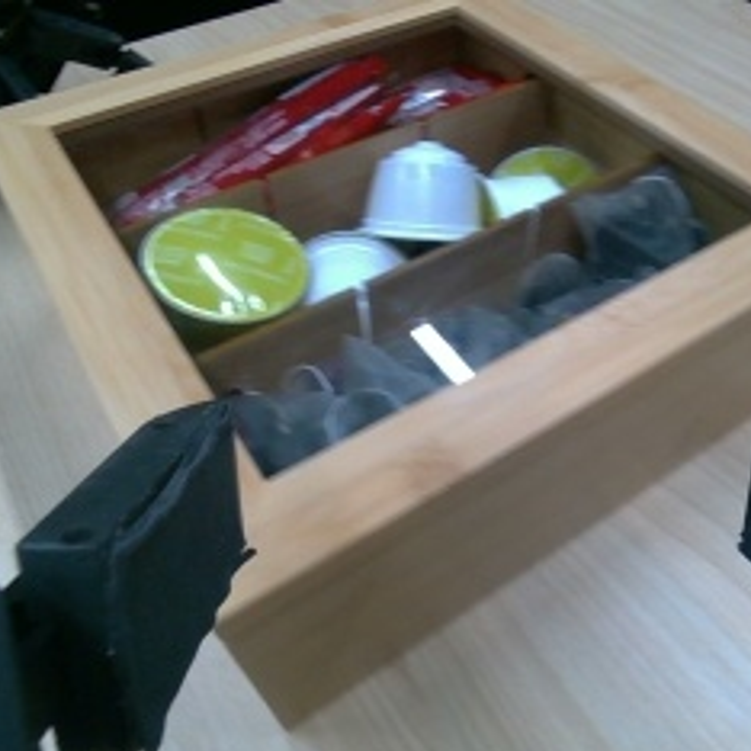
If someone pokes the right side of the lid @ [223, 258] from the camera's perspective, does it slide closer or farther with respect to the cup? farther
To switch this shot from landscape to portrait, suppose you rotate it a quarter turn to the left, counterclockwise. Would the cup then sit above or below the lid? above
